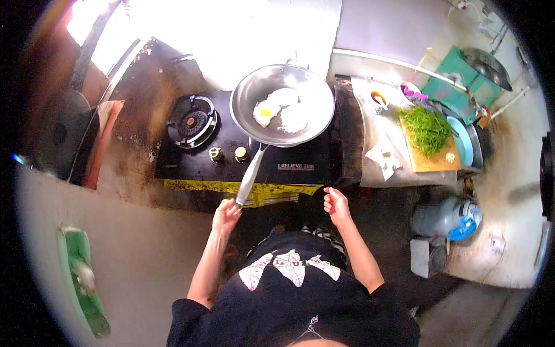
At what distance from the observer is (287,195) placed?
1.199 meters

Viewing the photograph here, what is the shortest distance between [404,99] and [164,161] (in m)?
1.149

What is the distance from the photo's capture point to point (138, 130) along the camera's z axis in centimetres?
55.0

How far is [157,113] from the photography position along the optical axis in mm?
648

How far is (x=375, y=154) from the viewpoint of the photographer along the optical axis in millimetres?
599

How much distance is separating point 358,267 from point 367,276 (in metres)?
0.038

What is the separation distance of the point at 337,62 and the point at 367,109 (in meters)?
0.258

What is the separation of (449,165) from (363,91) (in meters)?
0.549

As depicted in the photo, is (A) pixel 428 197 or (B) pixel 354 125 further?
(A) pixel 428 197

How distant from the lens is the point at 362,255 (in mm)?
409

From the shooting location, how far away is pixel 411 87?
64.1 centimetres

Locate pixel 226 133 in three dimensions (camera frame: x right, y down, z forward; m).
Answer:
(-0.244, -0.184, 0.708)

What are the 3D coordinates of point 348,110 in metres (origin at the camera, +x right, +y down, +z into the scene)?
(0.262, -0.268, 0.657)

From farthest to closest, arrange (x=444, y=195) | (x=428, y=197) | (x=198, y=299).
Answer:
(x=428, y=197), (x=444, y=195), (x=198, y=299)

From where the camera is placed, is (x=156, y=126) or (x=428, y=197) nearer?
(x=156, y=126)

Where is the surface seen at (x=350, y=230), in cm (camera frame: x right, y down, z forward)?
(18.5, 15.1, 45.6)

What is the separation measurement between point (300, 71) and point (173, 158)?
2.066ft

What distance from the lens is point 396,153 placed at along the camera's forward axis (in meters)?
0.601

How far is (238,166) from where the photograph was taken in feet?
2.102

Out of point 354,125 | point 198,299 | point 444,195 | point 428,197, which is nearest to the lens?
point 198,299

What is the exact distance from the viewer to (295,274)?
0.225 m

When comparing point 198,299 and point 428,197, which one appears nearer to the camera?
point 198,299

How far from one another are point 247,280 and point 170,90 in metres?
0.903
